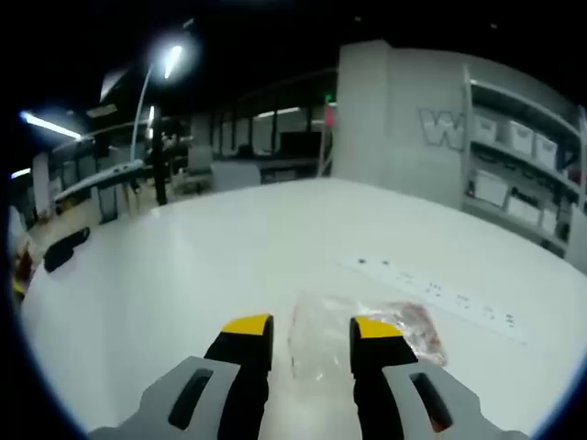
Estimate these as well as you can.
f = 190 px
Input: Can you tell if the bag seen at (327,332) is more than 2.5 inches away from the camera? Answer yes or no.
Output: yes
Input: Can you measure the white table seen at (193,266) to the bag seen at (327,332)? Roughly is fine. Write numbers in words.
Output: seven inches
Input: The white table seen at (193,266) or the spot at (198,311): which one is farther away from the camera?
Output: the white table seen at (193,266)
Input: What's the distance between the spot at (322,157) and the spot at (446,133)? Roughly is fine. Write numbers in words.
Output: sixty-five inches
Input: Now find how far the spot at (394,84) is from the spot at (448,229). Roughly is fine. Write numbers in words.
Output: ninety-seven inches
Input: the depth at the spot at (446,133)? Roughly is fine. Write numbers in words.
Output: sixty-five inches
Input: Could you estimate how much farther the spot at (322,157) is from the camera than the spot at (185,324)? Roughly is fine. Write numbers in words.
Output: ninety-one inches
